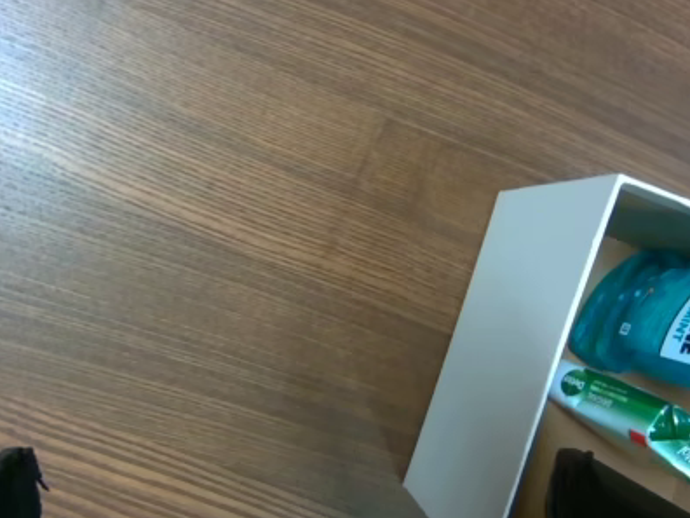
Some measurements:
(1) is pixel (112, 163) behind pixel (608, 253) depth-wise
(yes/no)
Solution: No.
(2) What's the distance to pixel (204, 166) from the camera position? I need it in centimeters. No need to be exact. Just the number.
Solution: 31
(3) Looking at this photo, what's the depth of pixel (61, 269)? I need it in centimeters. No need to be exact. Just the number.
Solution: 29
(4) Where along the depth axis is pixel (155, 250), counting from the camera? I need it in centimeters. No need to be exact. Just the number.
Solution: 30
